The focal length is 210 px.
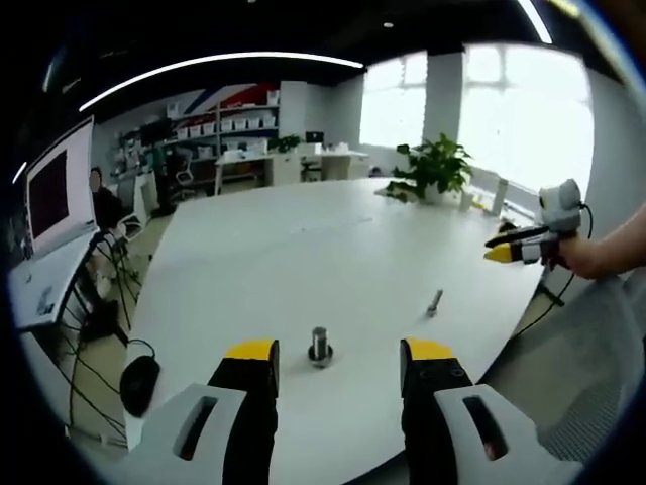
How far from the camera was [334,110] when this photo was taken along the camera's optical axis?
4.838 m

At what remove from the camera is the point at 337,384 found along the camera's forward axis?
0.249 metres

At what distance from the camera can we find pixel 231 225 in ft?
2.204

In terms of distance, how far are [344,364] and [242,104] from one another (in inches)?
236.34

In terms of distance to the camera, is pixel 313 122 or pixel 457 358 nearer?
pixel 457 358

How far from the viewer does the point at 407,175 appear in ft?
3.083

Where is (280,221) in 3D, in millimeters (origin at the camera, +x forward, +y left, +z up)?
(710, 191, 83)

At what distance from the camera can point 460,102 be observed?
6.553ft

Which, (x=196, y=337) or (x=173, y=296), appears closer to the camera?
(x=196, y=337)

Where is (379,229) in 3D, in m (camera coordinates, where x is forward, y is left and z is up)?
(0.690, -0.140, 0.053)

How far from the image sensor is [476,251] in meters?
0.595

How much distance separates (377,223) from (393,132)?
3486 millimetres

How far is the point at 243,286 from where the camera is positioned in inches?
16.40

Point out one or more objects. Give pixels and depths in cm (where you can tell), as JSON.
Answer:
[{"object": "potted plant", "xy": [434, 167], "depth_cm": 88.9}, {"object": "monitor", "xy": [61, 187]}, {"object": "short threaded stud", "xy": [320, 346], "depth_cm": 25.6}, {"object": "white table", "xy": [303, 253], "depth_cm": 54.3}]

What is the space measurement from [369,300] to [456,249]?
38.5cm

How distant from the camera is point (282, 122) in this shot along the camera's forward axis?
15.561ft

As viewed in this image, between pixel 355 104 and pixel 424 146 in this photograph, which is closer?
pixel 424 146

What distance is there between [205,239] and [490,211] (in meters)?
1.359
